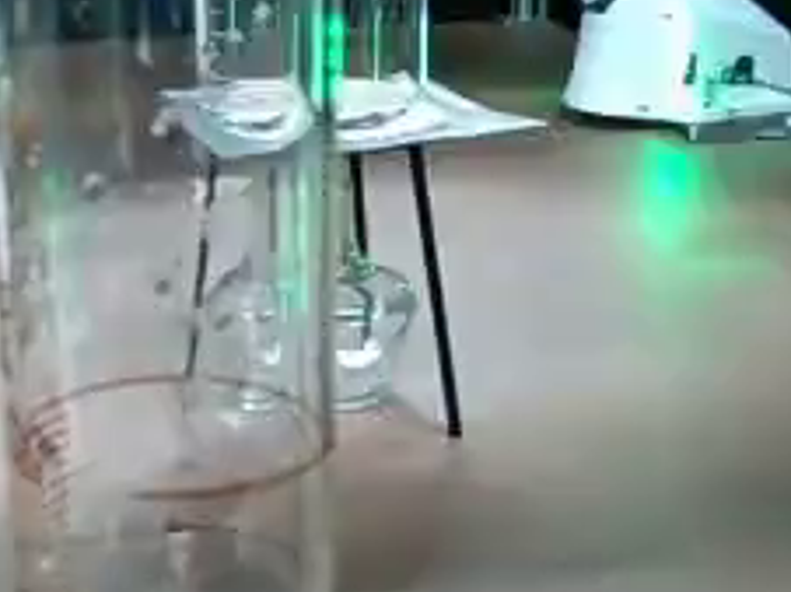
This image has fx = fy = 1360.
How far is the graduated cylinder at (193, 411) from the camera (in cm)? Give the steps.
Real size ~ 2.8 cm
Edge pixels: (5, 411), (334, 411)
Size in pixels = 334 - 5 = 329 px
Distance from the camera = focal length * real size / size in pixels = 1360 * 2.8 / 329 = 11.6 cm
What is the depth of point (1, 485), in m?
0.54
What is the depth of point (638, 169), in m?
1.02
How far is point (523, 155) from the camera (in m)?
1.06
